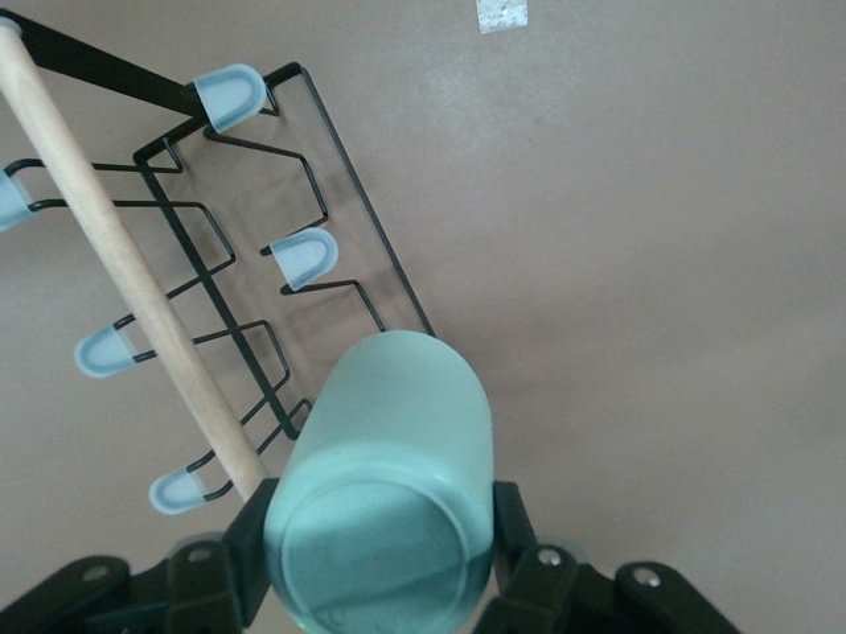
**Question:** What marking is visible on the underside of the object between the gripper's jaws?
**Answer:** A circular ring

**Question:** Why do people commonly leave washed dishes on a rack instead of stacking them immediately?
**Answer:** A rack allows water to drain away and air to circulate so that the dishes can dry.

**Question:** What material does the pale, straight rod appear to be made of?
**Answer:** Wood

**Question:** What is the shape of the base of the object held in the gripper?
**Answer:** Round

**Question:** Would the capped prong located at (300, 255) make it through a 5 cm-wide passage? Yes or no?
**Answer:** yes

